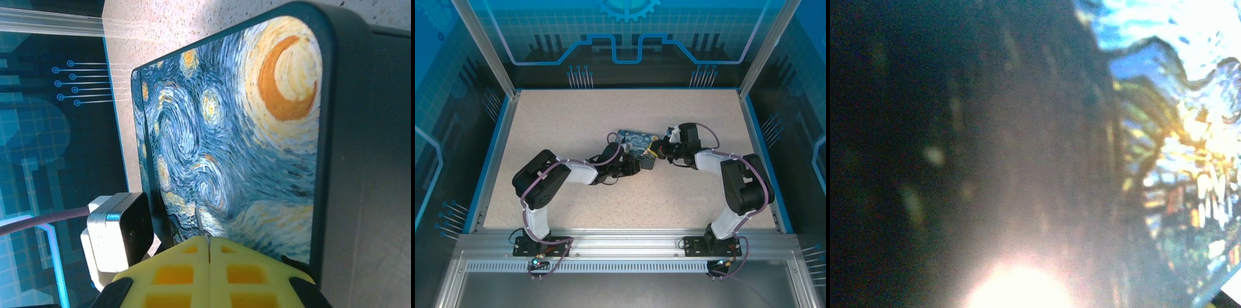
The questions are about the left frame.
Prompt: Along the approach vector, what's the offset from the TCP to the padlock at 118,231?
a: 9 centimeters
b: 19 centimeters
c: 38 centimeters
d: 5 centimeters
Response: d: 5 centimeters

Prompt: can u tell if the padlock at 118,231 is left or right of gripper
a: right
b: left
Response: b: left

